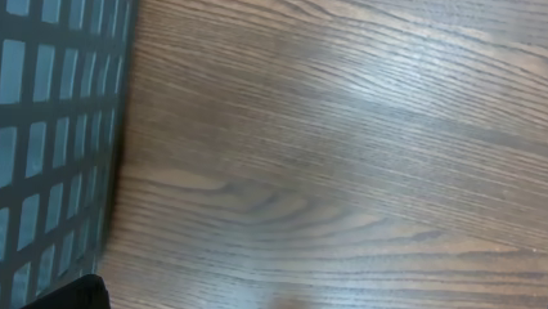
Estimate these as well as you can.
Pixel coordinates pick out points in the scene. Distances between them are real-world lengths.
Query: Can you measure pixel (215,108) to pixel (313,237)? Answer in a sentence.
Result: The distance is about 0.134 m.
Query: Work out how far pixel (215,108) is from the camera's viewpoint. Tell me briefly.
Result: 0.345 m from the camera.
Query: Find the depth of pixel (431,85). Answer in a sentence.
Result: That's 0.322 m.
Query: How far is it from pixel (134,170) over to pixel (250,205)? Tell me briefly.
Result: About 0.100 m, straight-line.
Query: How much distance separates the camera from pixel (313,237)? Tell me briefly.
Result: 0.354 m, roughly.
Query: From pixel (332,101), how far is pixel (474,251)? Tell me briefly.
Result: Best guess: 0.177 m.
